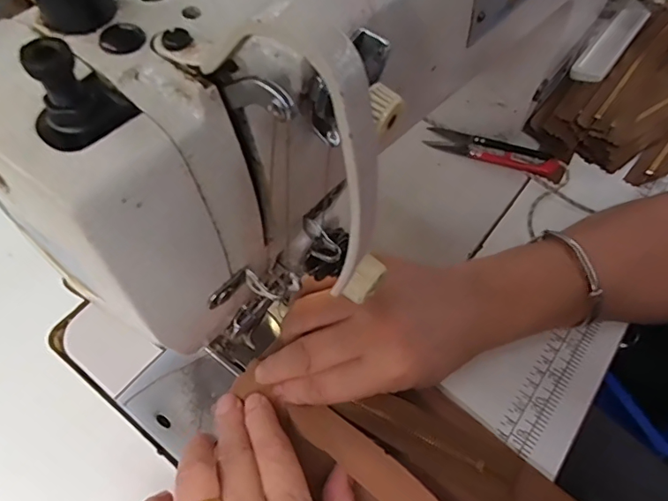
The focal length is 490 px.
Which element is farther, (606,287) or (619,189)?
(619,189)

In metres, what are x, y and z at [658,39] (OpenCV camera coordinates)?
(0.310, -0.202, 0.470)

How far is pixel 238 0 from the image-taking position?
0.138m

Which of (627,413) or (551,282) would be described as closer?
(551,282)

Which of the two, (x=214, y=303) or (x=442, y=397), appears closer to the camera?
(x=214, y=303)

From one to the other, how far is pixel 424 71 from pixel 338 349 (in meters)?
0.141

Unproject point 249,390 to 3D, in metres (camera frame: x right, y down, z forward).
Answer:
(-0.051, 0.085, 0.298)

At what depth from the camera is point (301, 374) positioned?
26.6 centimetres

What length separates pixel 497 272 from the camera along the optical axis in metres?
0.294

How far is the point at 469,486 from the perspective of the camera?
0.276 m

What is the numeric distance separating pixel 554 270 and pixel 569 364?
0.245 ft

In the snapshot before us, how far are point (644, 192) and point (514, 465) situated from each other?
10.00 inches

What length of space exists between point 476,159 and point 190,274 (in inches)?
12.51

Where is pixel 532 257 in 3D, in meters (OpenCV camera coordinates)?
(0.120, 0.004, 0.299)

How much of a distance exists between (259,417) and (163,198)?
0.178 meters

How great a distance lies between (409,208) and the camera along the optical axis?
1.268ft

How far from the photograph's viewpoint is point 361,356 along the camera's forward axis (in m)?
0.252

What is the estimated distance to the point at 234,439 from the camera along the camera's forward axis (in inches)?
10.15

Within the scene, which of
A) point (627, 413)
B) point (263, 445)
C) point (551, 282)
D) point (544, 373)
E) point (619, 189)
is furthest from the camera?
point (627, 413)

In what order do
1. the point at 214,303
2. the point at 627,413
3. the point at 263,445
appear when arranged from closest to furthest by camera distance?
the point at 214,303 → the point at 263,445 → the point at 627,413

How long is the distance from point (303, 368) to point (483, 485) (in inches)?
4.82

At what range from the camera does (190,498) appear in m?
0.225

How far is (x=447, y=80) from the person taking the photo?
0.680ft
